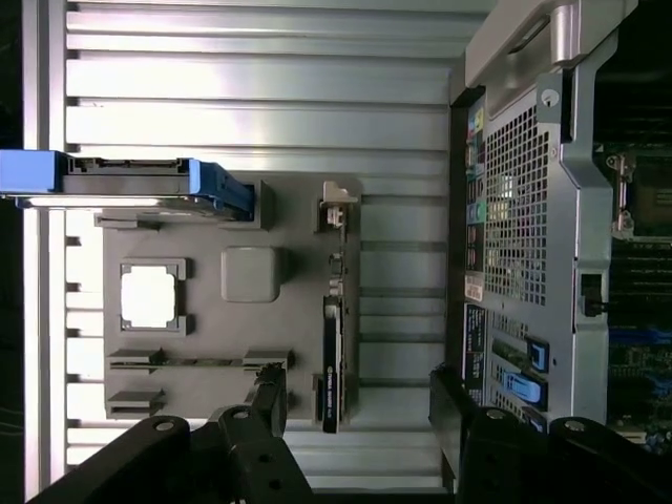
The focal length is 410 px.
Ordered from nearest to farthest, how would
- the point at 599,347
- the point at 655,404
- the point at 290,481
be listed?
the point at 290,481, the point at 599,347, the point at 655,404

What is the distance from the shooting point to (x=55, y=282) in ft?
1.17

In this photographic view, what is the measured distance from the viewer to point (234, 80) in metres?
0.35

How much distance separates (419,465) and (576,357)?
223mm

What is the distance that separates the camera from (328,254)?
0.35 metres

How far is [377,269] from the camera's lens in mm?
357

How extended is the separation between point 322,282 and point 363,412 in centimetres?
12.0

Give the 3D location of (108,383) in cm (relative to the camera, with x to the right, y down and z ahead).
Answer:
(-19.3, 10.8, 34.9)

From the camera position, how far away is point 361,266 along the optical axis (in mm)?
357

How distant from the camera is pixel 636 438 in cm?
33.3

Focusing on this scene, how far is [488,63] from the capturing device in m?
0.26

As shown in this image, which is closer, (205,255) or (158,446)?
(158,446)

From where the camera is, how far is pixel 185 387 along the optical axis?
351mm

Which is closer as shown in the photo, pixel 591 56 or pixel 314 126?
pixel 591 56

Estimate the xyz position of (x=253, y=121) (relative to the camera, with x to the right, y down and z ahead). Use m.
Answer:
(-0.070, -0.116, 0.353)

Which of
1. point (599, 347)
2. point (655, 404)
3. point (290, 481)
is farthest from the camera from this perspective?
point (655, 404)

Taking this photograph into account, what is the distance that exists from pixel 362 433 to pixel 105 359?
8.80 inches

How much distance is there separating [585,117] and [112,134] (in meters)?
0.35

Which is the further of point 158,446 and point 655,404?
point 655,404

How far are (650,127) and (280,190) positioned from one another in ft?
1.01

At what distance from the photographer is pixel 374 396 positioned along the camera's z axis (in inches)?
14.20

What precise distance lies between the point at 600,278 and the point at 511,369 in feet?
0.36

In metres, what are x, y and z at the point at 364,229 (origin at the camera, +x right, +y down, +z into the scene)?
(0.026, -0.024, 0.356)
